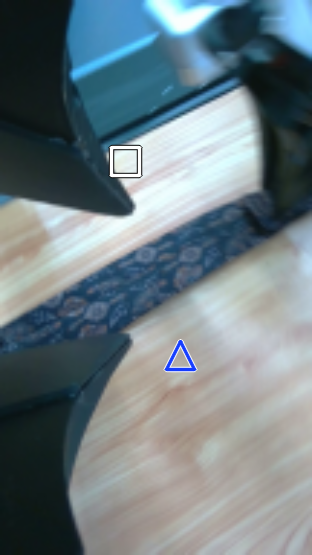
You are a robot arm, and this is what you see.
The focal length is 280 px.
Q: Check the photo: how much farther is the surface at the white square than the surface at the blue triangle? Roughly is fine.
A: 9 centimetres more distance.
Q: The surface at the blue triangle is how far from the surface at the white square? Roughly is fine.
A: Roughly 21 centimetres.
